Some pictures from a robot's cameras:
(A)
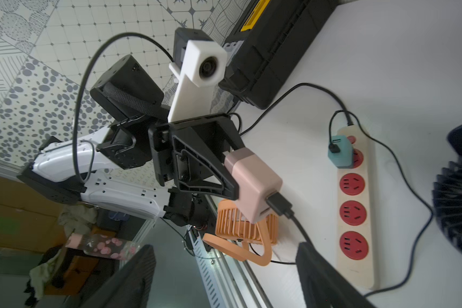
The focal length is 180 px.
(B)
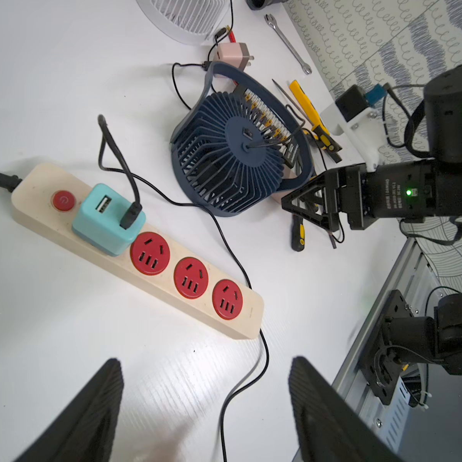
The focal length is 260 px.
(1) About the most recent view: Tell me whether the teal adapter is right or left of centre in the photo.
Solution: left
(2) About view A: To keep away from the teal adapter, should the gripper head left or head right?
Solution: left
